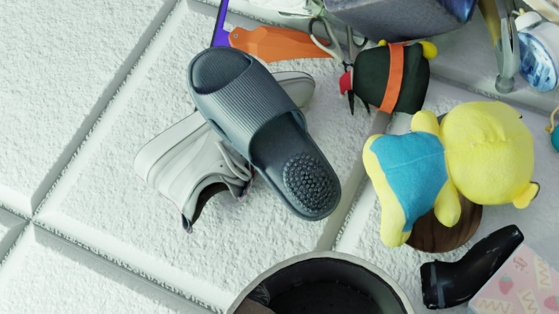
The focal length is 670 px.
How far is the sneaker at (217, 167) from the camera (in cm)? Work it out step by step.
Edges: (148, 185), (313, 79)
Physical span across the view ~ 26.1 cm
Apparent span = sqrt((313 - 148)**2 + (185 - 79)**2) = 196 px
Distance = focal length * physical span / apparent span = 670 * 26.1 / 196 = 89.2 cm
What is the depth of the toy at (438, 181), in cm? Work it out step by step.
Edges: (373, 187), (533, 138)
Physical span across the view ~ 20.1 cm
Apparent span = sqrt((533 - 373)**2 + (187 - 138)**2) = 167 px
Distance = focal length * physical span / apparent span = 670 * 20.1 / 167 = 80.6 cm
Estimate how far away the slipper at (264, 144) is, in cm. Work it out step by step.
Edges: (197, 53), (338, 202)
Physical span across the view ~ 25.2 cm
Apparent span = sqrt((338 - 197)**2 + (202 - 53)**2) = 205 px
Distance = focal length * physical span / apparent span = 670 * 25.2 / 205 = 82.4 cm
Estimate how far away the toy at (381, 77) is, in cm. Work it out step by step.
Edges: (339, 78), (429, 78)
Physical span across the view ~ 12.1 cm
Apparent span = 429 - 339 = 90 px
Distance = focal length * physical span / apparent span = 670 * 12.1 / 90 = 90.1 cm
